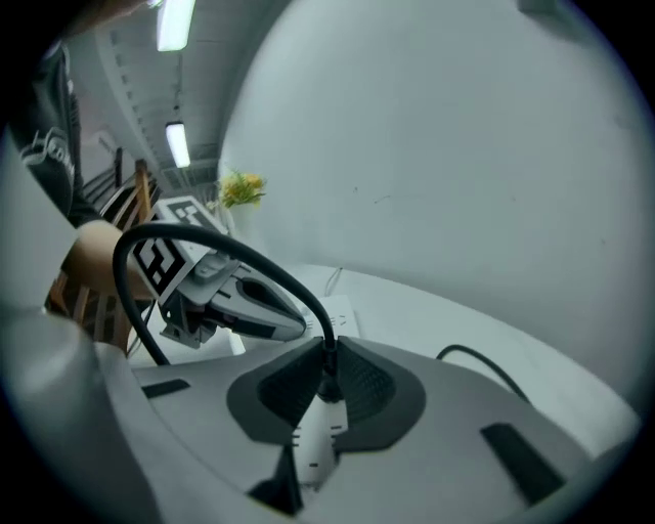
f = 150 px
The distance between the lens and the surface at (377, 279) is 366 mm.
The z-distance from the camera to the surface at (432, 314) is 214 mm.
In terms of distance to the camera, between the surface at (403, 276) and the surface at (403, 135) the larger belongs to the surface at (403, 276).
The range offset of the surface at (193, 190) beyond the surface at (271, 310) is 2729 mm.
